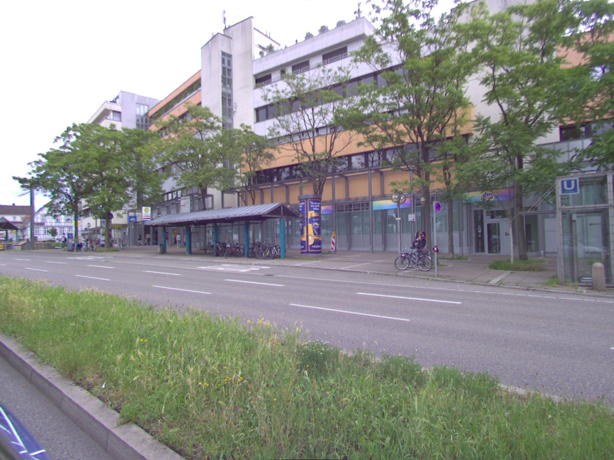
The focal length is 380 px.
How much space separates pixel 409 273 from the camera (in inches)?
670

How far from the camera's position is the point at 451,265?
20.1 m

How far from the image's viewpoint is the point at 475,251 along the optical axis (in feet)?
90.3

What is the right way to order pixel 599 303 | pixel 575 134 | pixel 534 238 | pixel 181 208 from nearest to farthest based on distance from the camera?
pixel 599 303 → pixel 534 238 → pixel 575 134 → pixel 181 208

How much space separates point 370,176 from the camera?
2971 centimetres

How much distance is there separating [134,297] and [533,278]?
13.7 metres

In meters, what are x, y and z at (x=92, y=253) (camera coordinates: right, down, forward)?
(-21.03, 2.29, 37.74)

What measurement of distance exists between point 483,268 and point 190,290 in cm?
1347

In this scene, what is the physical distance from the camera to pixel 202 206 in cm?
4580

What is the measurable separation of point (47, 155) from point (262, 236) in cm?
2328

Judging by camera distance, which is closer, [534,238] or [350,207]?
[534,238]

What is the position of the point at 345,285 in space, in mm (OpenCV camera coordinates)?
(1407, 1954, 13887)

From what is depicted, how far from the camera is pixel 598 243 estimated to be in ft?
76.2

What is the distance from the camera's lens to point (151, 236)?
2035 inches

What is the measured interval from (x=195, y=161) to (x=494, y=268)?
2426cm

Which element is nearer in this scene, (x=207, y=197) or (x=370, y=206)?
(x=370, y=206)

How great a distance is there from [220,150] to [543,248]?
1062 inches

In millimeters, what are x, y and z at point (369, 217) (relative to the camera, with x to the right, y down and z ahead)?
(4887, -963, 29592)

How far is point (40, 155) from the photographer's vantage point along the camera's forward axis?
3910cm

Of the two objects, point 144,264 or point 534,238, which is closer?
point 144,264

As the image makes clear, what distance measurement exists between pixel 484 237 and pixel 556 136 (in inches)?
355

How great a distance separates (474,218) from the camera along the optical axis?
27.7m

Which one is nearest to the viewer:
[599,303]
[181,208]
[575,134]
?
[599,303]
